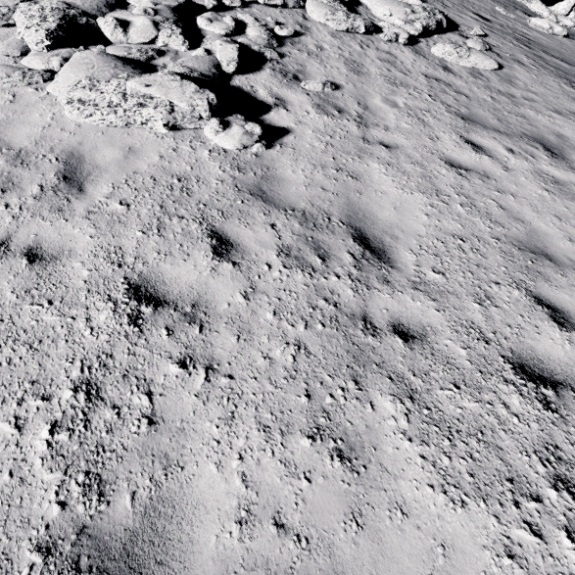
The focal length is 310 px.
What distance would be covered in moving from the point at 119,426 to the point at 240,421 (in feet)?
3.23

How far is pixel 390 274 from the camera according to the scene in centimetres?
394

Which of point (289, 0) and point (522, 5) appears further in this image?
point (522, 5)

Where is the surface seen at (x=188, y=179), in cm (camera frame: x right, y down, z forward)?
(-143, -156, 451)

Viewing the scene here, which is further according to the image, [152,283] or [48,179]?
[48,179]

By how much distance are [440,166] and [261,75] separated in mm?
4281

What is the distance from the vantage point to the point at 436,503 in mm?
2497

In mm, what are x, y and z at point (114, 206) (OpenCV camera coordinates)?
(-2220, -1043, 3991)

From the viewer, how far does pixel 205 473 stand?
8.02ft

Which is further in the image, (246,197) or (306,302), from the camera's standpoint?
(246,197)

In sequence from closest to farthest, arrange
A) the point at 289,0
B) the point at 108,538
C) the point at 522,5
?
the point at 108,538
the point at 289,0
the point at 522,5

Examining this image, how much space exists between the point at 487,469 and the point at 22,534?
11.6 feet

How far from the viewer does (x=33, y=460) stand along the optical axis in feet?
7.84

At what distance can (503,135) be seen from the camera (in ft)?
22.7

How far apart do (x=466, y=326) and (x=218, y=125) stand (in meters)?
4.79

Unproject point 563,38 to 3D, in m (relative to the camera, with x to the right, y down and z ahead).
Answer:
(14.62, -13.20, 16.49)

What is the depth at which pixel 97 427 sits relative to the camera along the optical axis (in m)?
2.55

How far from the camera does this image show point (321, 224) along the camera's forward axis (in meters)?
4.35

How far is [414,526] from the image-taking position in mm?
2393

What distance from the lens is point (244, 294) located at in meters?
3.46

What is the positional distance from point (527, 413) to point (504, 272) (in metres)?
1.90

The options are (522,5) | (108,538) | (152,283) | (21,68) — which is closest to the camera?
(108,538)

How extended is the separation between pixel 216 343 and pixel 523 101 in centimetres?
1051
